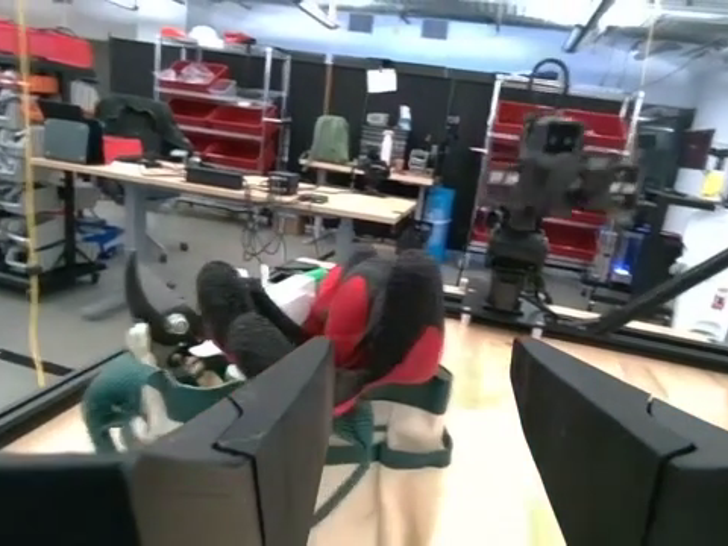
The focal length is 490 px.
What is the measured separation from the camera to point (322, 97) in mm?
4806

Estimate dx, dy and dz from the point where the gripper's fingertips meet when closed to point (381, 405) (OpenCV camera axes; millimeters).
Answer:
(-5, 49, 147)

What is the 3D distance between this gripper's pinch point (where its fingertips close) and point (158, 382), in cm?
16.1

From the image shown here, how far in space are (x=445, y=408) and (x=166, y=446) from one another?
20.7cm

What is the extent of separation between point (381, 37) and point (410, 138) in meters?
1.117

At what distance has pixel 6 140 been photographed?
273.1 cm

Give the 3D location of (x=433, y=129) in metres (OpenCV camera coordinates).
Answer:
(0.641, -1.325, 4.531)

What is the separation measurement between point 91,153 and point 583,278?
365.9cm

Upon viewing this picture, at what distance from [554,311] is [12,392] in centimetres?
208.9

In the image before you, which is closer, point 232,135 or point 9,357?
point 9,357

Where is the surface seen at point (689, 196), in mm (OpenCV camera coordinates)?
(2331, -550, 3411)

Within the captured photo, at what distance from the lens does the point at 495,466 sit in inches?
16.43

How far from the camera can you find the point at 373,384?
0.232 meters

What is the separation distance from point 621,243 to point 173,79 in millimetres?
4307

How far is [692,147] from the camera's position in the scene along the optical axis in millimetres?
3566

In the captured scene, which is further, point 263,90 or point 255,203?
point 263,90

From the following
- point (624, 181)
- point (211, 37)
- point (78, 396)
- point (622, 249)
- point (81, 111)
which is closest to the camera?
point (78, 396)

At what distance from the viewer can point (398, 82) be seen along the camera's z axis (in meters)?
4.570

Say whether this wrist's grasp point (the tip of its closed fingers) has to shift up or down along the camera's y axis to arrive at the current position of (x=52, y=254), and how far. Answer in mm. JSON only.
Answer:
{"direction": "up", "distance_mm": 134}

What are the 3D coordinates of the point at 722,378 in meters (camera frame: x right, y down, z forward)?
(0.504, 0.148, 0.663)

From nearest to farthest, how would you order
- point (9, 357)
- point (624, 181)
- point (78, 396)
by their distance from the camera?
point (78, 396) → point (624, 181) → point (9, 357)

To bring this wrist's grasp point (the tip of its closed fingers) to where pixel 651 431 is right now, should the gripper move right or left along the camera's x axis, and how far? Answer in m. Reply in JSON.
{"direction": "right", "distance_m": 0.023}

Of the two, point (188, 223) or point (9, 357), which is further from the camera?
point (188, 223)

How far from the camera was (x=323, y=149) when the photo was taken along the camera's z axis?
4840mm

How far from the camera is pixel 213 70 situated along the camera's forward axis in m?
4.834

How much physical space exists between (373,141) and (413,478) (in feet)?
14.901

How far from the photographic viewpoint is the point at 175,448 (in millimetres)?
62
